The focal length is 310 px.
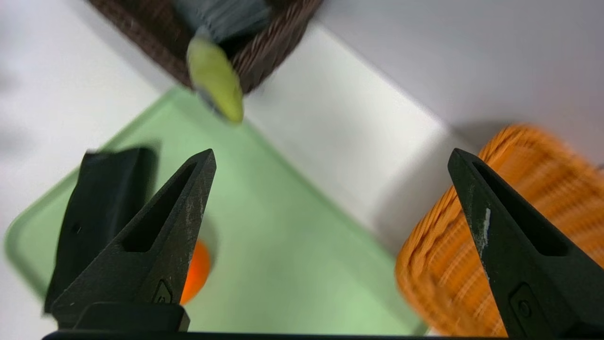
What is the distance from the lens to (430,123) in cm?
37.2

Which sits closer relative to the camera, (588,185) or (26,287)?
(588,185)

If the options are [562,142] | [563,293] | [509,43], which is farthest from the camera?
[562,142]

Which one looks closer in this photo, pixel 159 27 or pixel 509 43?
pixel 509 43

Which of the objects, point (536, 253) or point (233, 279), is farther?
point (233, 279)

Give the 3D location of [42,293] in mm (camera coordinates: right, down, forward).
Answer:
(-258, 120, 299)

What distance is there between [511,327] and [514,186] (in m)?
0.295

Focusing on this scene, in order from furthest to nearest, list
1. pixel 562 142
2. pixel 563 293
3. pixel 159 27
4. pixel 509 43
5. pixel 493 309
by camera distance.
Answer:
1. pixel 159 27
2. pixel 493 309
3. pixel 562 142
4. pixel 509 43
5. pixel 563 293

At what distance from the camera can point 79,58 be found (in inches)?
15.02

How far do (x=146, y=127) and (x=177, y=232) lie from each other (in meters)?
0.320

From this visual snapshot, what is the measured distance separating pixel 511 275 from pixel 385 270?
0.256 metres

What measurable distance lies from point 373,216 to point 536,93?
7.26 inches

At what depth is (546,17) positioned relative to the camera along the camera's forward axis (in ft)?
0.696

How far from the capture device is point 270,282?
0.313 meters

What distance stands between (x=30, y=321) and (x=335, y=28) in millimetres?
462

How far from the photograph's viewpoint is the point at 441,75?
320 millimetres

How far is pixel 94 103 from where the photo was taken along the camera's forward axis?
1.200 ft

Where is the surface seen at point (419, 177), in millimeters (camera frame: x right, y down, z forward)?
(133, 6, 353)

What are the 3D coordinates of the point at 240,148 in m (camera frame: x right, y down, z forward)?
(-0.073, -0.028, 0.353)

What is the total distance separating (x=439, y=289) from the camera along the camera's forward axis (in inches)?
11.62

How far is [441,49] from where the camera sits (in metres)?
0.297

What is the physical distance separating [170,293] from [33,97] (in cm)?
42.7

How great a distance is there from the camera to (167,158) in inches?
13.62
